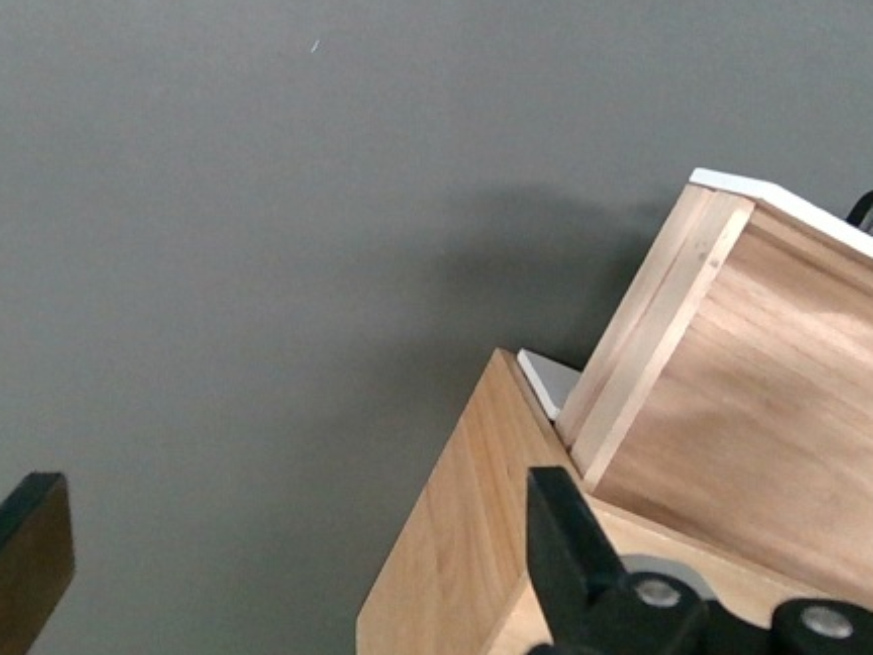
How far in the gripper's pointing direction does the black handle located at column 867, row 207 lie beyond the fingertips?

26.0 cm

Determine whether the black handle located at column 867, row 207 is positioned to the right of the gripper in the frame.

Yes

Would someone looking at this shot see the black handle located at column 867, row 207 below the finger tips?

No

